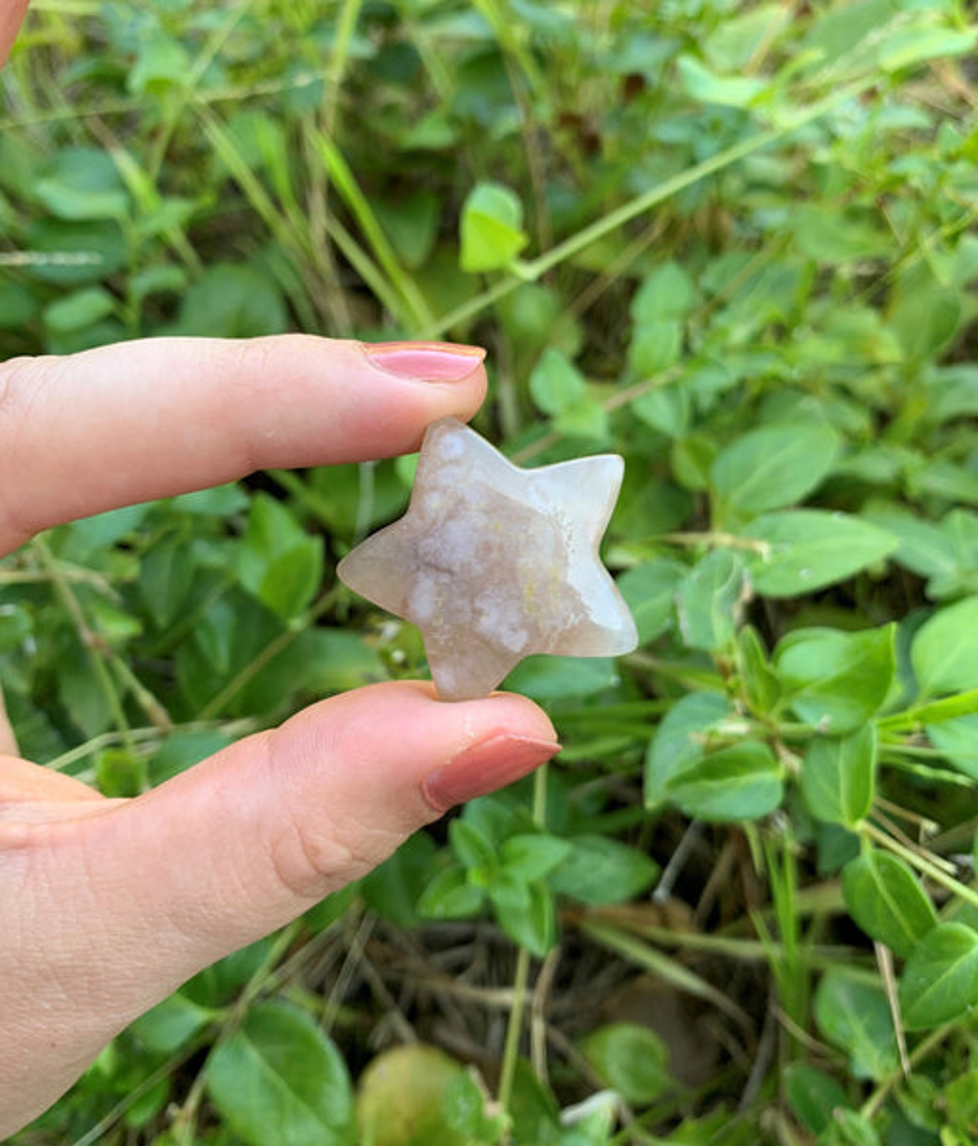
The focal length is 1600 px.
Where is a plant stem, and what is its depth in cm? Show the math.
Position in the image: (640, 207)
Edge pixels: (423, 333), (877, 77)
Size in pixels = sqrt((877 - 423)^2 + (333 - 77)^2) = 521 px
Real size ≈ 13.1 cm
Distance = focal length * real size / size in pixels = 1600 * 13.1 / 521 = 40.2 cm
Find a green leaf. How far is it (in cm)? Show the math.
Position in the image: (812, 551)
Edge pixels: (749, 562), (896, 539)
Size in pixels = sqrt((896 - 749)^2 + (562 - 539)^2) = 149 px
Real size ≈ 3.5 cm
Distance = focal length * real size / size in pixels = 1600 * 3.5 / 149 = 37.6 cm
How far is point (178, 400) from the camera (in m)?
0.342
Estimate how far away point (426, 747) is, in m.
0.301
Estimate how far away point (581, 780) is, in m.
0.435
